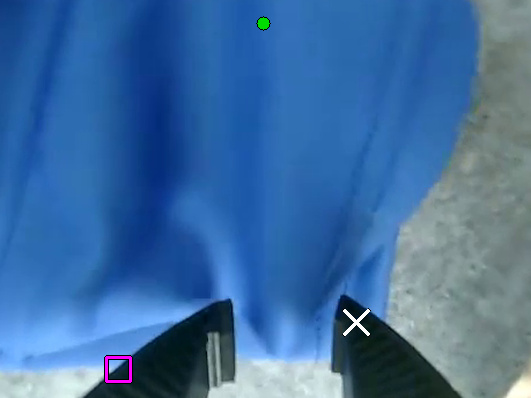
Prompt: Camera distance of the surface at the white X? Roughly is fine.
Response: In camera coordinates, the surface at the white X has a depth of 12 cm.

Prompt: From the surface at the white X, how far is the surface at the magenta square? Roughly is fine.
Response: Taking depth into account, the surface at the white X and the surface at the magenta square are 5 cm apart.

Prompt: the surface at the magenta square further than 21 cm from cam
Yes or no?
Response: no

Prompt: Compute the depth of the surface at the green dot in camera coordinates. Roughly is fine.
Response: The picture puts the surface at the green dot at a depth of 11 cm.

